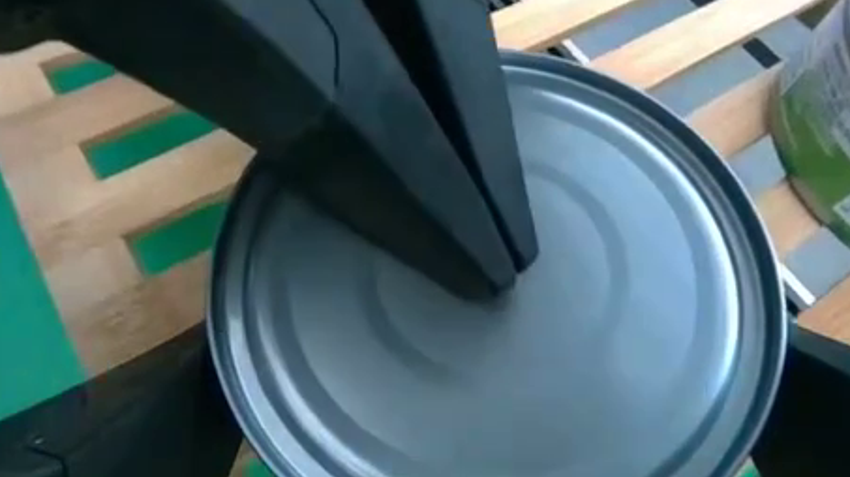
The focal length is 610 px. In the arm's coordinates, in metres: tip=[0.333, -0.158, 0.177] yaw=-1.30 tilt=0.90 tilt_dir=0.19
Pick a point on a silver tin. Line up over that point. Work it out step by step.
Silver tin: at (520, 429)
Where the gripper would land: (488, 332)
Gap right in the picture: about 0.001 m
Gap up in the picture: about -0.020 m
Picture right, in the arm's axes = (cos(yaw), sin(yaw)) = (cos(-1.30), sin(-1.30)) = (0.267, -0.964)
Picture up, in the arm's axes = (-sin(yaw), cos(yaw)) = (0.964, 0.267)
Move = gap right * picture right + gap up * picture up = 0.001 * (0.267, -0.964) + (-0.020) * (0.964, 0.267) = (-0.019, -0.006) m
New position = tip + move = (0.333, -0.158) + (-0.019, -0.006) = (0.314, -0.164) m
Distance to move = sqrt((-0.019)^2 + (-0.006)^2) = 0.01992 m
Lined up already (within 0.02 m)? 0.01992 < 0.02, so yes
